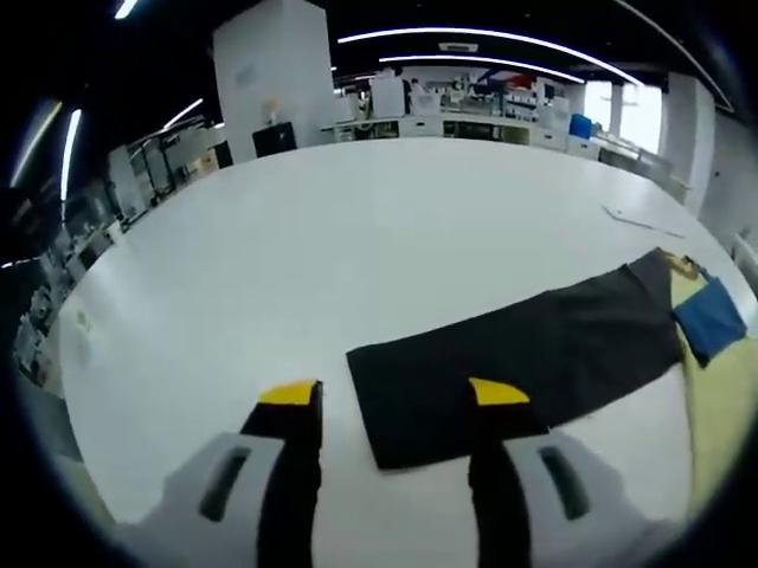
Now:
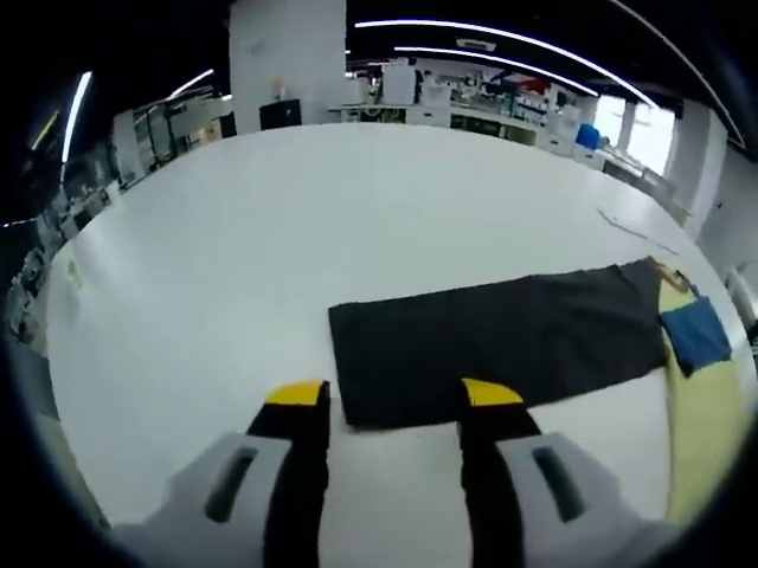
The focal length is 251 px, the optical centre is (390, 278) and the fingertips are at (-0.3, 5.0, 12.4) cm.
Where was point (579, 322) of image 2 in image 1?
[594, 335]
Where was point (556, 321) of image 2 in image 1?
[570, 335]
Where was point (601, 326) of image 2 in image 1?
[614, 335]
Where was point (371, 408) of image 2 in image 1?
[391, 438]
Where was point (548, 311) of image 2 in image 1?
[563, 326]
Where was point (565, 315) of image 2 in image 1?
[580, 329]
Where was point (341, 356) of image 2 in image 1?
[363, 397]
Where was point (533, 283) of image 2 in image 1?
[548, 298]
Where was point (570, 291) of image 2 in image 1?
[584, 304]
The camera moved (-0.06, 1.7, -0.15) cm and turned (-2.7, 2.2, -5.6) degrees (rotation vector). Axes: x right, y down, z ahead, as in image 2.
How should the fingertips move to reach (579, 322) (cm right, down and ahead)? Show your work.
Same point in image 1: (594, 335)
Lens distortion: too large to triangulate
Depth ≈ 15.1 cm
Right of the camera ≈ 14.6 cm
Down from the camera ≈ 3.4 cm
Offset = (right, down, depth) - fingertips = (14.6, 3.4, 15.1) - (-0.3, 5.0, 12.4) = (14.9, -1.6, 2.7) cm
Between the fingers? no
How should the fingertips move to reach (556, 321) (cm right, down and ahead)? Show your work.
Same point in image 1: (570, 335)
Lens distortion: too large to triangulate
Depth ≈ 15.8 cm
Right of the camera ≈ 12.5 cm
Down from the camera ≈ 3.2 cm
Offset = (right, down, depth) - fingertips = (12.5, 3.2, 15.8) - (-0.3, 5.0, 12.4) = (12.8, -1.8, 3.4) cm
Between the fingers? no
